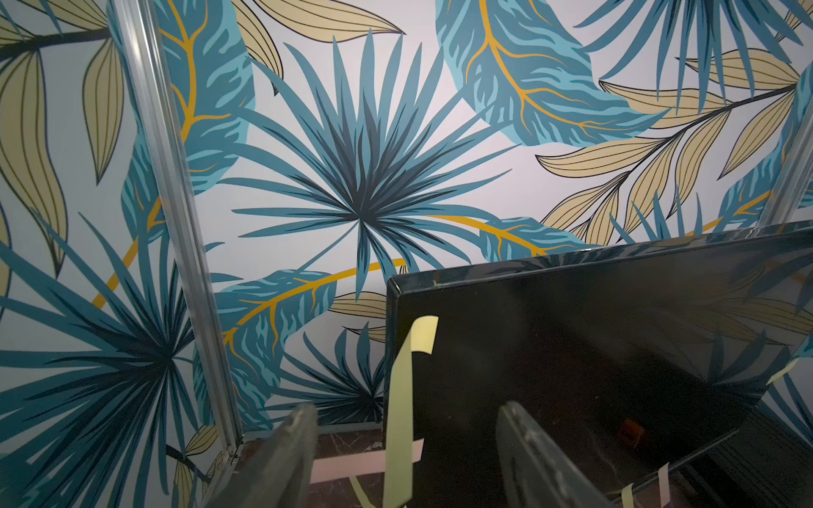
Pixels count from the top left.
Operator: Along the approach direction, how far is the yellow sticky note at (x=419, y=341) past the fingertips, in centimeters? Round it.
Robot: 5 centimeters
